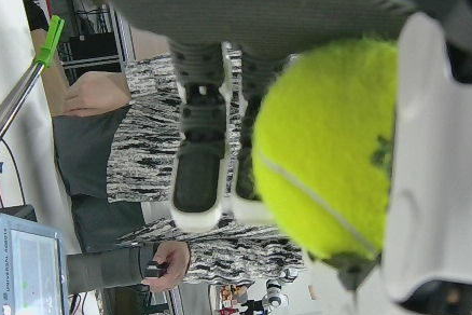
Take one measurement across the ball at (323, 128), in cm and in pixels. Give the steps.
Physical span ≈ 4.6 cm
Edges: (316, 255), (329, 44)
Apparent span = √((329 - 316)² + (255 - 44)²) = 211 px
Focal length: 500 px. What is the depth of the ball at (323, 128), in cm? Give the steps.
Depth = focal length · physical span / apparent span = 500 · 4.6 / 211 = 10.9 cm
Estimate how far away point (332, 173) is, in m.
0.104
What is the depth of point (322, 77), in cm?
10.4
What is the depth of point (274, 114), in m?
0.109
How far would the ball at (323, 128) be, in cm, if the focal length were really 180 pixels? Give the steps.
Depth = focal length · physical span / apparent span = 180 · 4.6 / 211 = 3.9 cm
